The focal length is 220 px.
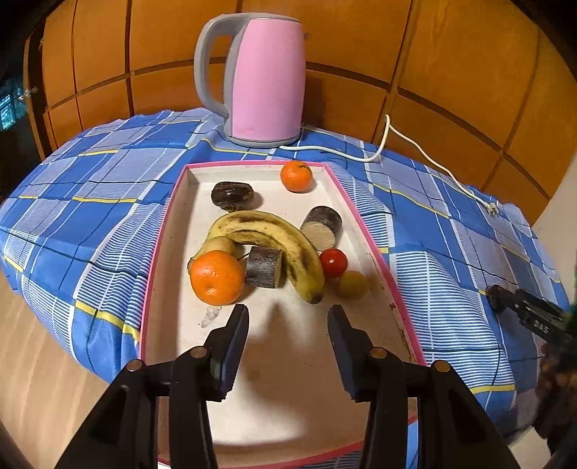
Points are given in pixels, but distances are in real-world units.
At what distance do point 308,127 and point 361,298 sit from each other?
1.298 ft

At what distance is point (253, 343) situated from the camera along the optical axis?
0.474 ft

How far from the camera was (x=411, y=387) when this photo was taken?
5.8cm

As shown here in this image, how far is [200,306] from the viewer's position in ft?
0.520

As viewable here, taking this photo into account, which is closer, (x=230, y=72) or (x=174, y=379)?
(x=174, y=379)

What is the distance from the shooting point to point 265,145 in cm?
35.7

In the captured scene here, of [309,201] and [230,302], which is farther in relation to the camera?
[309,201]

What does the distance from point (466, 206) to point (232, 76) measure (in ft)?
1.722

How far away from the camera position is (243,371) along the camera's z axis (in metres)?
0.129

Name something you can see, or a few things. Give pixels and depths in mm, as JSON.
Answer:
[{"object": "pink kettle", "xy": [267, 79], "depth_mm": 279}]

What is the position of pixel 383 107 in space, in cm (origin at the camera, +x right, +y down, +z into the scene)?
(22.5, -30.7, 43.4)

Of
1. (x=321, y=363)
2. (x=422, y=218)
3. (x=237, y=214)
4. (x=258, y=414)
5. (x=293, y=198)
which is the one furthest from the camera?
(x=422, y=218)

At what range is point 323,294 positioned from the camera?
0.180m

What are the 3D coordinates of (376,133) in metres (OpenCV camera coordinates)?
(0.219, -0.256, 0.486)

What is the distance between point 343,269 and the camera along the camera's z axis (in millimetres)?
182

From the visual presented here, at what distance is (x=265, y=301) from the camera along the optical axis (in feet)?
0.556

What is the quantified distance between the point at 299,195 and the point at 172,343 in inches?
8.53

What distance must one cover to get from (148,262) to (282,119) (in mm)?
300
